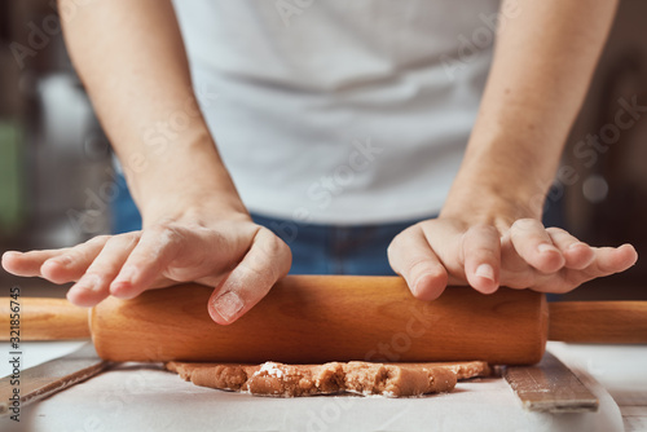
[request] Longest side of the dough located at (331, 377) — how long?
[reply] Around 17.5 centimetres.
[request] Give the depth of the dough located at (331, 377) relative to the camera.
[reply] Around 58.8 centimetres.
